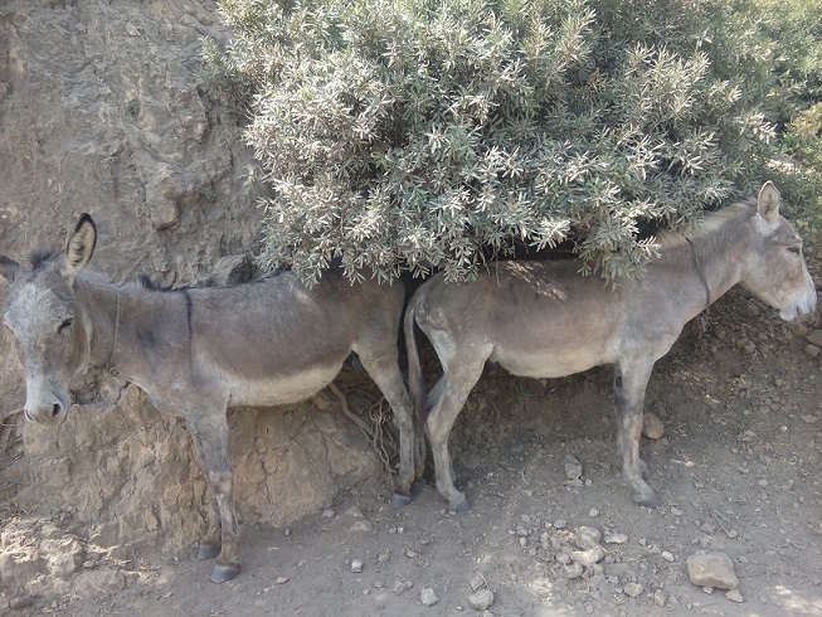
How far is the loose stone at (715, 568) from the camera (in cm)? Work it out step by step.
Opposite edges: (687, 570), (735, 570)
True size ~ 27.5 cm
Size in pixels = 735 - 687 = 48 px
Focal length ~ 640 px
Depth = focal length * true size / size in pixels = 640 * 27.5 / 48 = 366.7 cm
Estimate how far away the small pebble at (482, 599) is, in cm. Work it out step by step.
Opposite edges: (471, 605), (493, 593)
True size ~ 14.8 cm
Size in pixels = sqrt((493 - 471)**2 + (605 - 593)**2) = 25 px
Depth = focal length * true size / size in pixels = 640 * 14.8 / 25 = 378.9 cm
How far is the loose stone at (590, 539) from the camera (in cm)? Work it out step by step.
Opposite edges: (576, 536), (602, 536)
True size ~ 16.3 cm
Size in pixels = 602 - 576 = 26 px
Depth = focal length * true size / size in pixels = 640 * 16.3 / 26 = 401.2 cm
